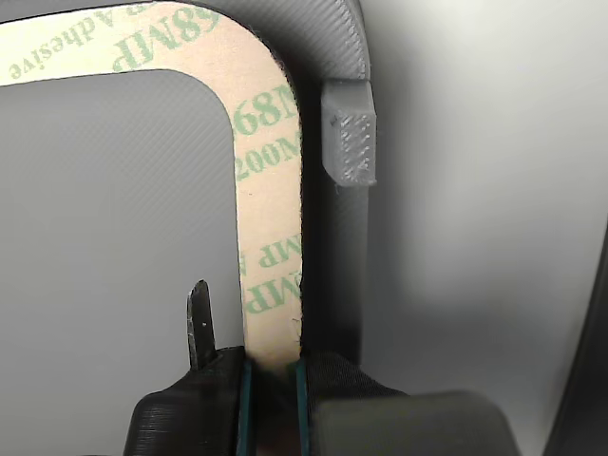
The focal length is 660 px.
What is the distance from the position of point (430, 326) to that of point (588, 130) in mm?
79

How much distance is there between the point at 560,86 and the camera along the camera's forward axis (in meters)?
0.162

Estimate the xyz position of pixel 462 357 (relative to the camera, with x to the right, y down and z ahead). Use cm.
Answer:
(4.8, 3.7, 20.7)

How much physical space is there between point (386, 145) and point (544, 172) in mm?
47

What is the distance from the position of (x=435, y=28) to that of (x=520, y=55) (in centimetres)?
2.4

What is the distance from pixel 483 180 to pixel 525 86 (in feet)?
0.098

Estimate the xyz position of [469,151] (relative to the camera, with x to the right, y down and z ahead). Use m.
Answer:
(0.042, -0.025, 0.173)

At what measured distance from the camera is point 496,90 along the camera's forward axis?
164 mm

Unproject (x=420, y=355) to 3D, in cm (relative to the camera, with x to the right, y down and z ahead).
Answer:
(3.4, 3.6, 20.7)

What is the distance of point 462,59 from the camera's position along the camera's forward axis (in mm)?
160

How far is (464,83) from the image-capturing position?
0.163m

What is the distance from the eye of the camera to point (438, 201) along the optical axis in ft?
0.592

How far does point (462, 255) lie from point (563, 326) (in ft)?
0.156

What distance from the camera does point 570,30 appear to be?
154 mm

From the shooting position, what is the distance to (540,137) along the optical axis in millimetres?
170

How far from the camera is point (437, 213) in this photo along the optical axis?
0.598ft

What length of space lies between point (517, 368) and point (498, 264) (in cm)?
4.3

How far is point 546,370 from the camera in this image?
0.690 ft
